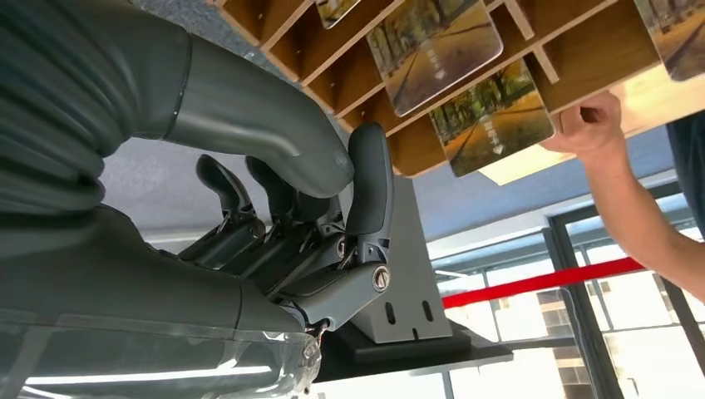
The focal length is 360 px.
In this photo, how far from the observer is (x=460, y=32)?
140 mm

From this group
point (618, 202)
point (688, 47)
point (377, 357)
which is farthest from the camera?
point (377, 357)

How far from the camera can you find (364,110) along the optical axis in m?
0.199

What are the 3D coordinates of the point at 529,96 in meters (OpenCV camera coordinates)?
(0.080, -0.048, 0.159)

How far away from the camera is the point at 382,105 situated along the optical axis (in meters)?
0.191

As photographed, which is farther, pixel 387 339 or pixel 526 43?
pixel 387 339

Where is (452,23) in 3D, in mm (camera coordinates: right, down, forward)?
(40, -72, 141)

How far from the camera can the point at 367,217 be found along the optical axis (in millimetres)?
136

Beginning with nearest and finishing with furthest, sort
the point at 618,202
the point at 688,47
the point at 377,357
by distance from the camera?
the point at 688,47 → the point at 618,202 → the point at 377,357

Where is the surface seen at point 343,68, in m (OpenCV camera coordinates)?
(-0.004, -0.070, 0.185)

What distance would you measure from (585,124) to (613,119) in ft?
0.132

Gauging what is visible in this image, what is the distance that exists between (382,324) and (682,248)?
0.481 m

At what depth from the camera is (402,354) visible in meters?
0.681

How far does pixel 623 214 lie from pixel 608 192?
0.045 meters

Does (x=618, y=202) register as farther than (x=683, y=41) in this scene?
Yes

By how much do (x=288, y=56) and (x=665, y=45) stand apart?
151 millimetres

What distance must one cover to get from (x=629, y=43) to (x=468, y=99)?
0.064 meters

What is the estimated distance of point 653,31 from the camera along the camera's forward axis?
0.131 m

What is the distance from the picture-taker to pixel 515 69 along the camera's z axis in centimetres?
16.1

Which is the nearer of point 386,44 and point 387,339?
point 386,44

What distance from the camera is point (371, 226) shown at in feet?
0.445

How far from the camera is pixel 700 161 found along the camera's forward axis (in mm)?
498

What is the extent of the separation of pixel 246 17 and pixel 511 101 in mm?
126
